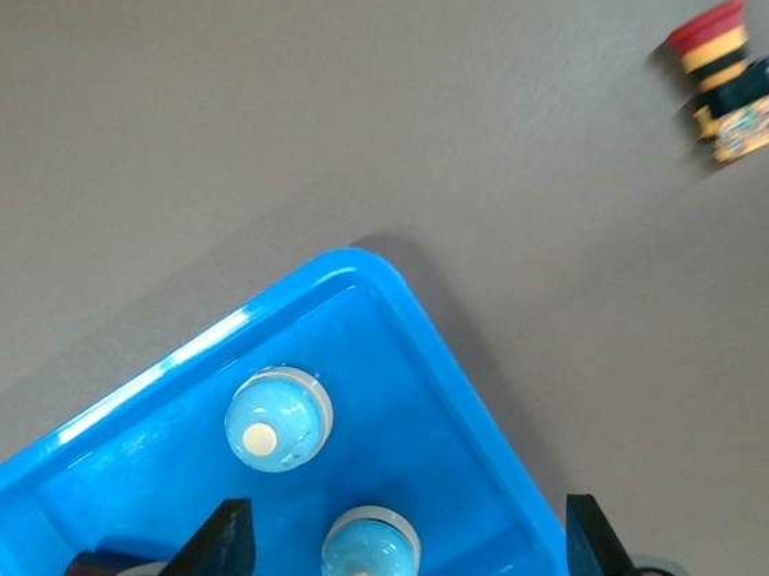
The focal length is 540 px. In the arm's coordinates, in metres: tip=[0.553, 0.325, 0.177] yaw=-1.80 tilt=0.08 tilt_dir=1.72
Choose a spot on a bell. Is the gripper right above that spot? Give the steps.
Bell: pixel (368, 560)
Going straight down, the gripper lands at: (442, 378)
Error right in the image: about -0.046 m
Error up in the image: about -0.111 m
Image right, in the arm's axes = (cos(yaw), sin(yaw)) = (cos(-1.80), sin(-1.80)) = (-0.227, -0.974)
Image up, in the arm's axes = (-sin(yaw), cos(yaw)) = (0.974, -0.227)
Move = error right * image right + error up * image up = -0.046 * (-0.227, -0.974) + (-0.111) * (0.974, -0.227) = (-0.098, 0.070) m
Goal = tip + move = (0.553, 0.325) + (-0.098, 0.070) = (0.455, 0.395) m
Length of the move = sqrt((-0.098)^2 + 0.070^2) = 0.120 m
Lined up (within 0.02 m)? 0.120 >= 0.02, so no
